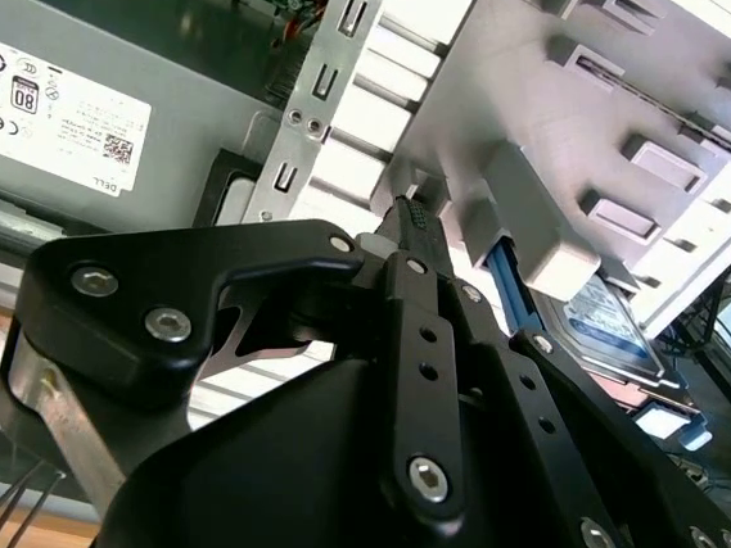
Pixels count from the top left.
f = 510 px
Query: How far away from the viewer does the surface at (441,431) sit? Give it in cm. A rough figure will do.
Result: about 7 cm
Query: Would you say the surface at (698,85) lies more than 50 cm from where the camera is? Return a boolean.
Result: false
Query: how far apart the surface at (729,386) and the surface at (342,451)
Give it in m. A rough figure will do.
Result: about 1.24 m
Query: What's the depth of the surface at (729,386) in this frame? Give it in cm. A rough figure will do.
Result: about 104 cm
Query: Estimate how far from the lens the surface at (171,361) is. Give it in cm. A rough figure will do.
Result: about 7 cm
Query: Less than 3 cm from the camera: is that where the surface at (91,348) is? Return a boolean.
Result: false
